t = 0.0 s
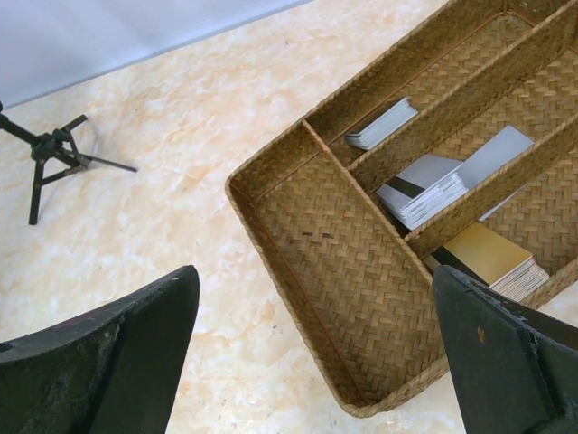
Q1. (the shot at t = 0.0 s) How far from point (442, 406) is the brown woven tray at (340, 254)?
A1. Roughly 6 inches.

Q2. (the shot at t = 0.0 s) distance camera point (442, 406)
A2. Roughly 11 inches.

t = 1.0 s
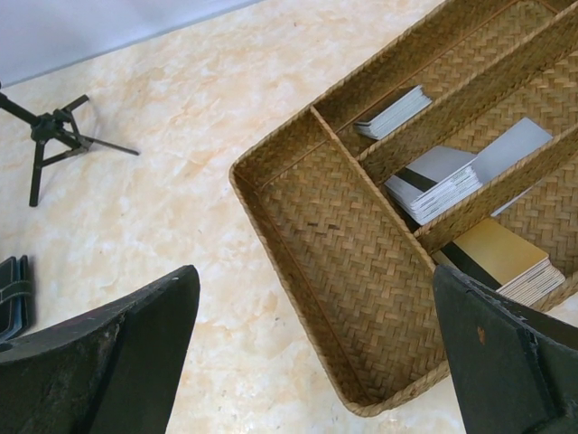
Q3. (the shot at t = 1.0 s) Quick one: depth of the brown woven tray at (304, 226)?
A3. Roughly 15 inches.

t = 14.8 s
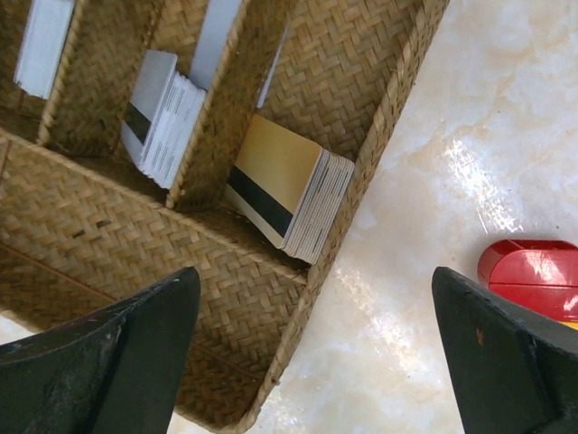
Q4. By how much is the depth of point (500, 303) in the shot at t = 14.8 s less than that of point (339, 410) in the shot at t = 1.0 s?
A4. 8 inches.

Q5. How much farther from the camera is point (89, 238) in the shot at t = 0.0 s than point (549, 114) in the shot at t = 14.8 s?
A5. 13 inches.

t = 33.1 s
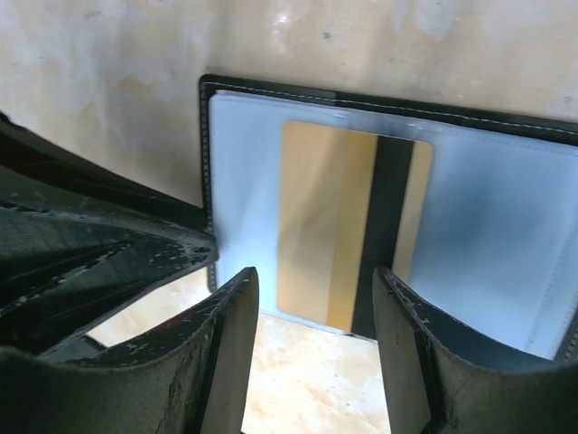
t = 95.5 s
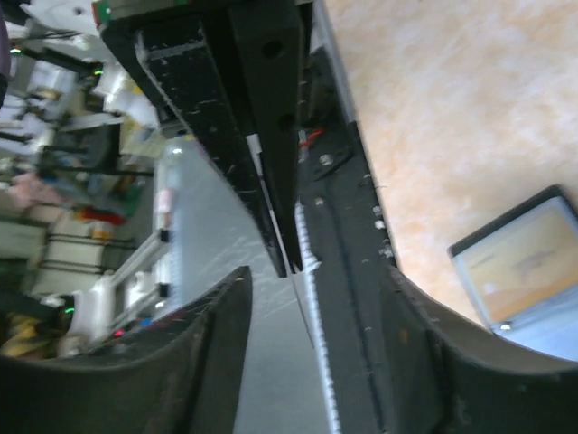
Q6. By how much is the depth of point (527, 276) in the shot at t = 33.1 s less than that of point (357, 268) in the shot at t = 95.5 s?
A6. 12 inches.

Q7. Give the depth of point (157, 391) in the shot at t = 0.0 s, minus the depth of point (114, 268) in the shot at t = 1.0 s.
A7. -15 inches.

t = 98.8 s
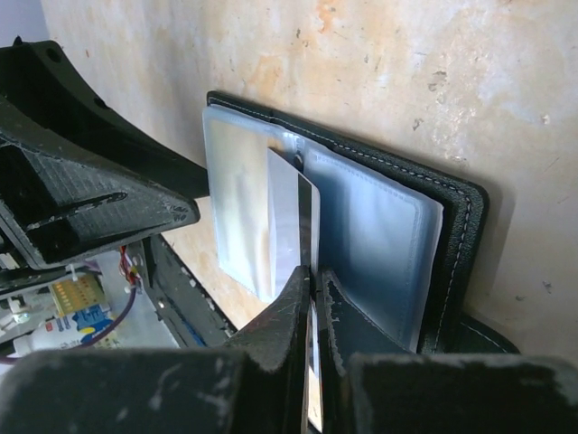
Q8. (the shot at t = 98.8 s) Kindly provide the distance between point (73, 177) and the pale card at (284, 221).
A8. Roughly 4 inches.

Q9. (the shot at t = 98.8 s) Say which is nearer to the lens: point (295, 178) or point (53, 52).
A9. Point (295, 178).

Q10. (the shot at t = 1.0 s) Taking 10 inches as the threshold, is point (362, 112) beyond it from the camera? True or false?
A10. True.

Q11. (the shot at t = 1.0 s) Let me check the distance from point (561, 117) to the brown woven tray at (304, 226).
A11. Roughly 10 inches.

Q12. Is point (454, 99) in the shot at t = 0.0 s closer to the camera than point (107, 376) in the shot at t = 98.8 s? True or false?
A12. False.

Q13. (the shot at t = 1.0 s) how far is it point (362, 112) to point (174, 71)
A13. Roughly 12 inches.

